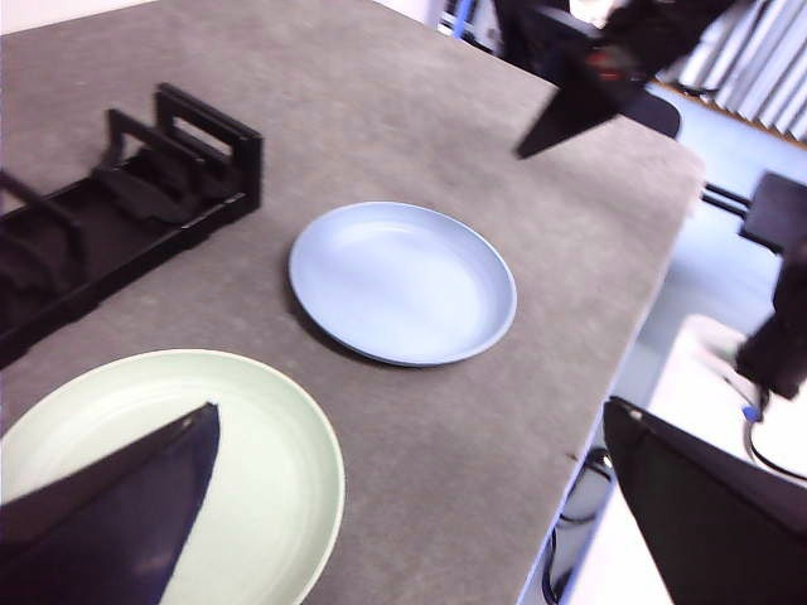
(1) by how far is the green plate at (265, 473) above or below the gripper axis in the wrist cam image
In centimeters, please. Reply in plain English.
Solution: In the gripper frame, the vertical correction needed to align with the green plate at (265, 473) is 16.0 cm down.
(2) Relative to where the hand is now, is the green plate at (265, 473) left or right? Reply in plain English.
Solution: With the gripper as reference, the green plate at (265, 473) sits to the left.
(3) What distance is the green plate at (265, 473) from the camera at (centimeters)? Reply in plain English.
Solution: In this image, the depth of the green plate at (265, 473) is roughly 37.0 cm.
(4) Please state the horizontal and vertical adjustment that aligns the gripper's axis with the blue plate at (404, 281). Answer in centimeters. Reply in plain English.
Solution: In gripper coordinates, pointing the fingers straight at the blue plate at (404, 281) calls for a shift of 0.8 cm to the left and 9.3 cm down.
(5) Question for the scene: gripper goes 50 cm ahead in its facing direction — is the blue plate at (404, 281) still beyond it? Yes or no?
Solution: No
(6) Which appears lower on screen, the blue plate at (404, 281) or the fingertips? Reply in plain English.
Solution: The fingertips are lower in the camera image.
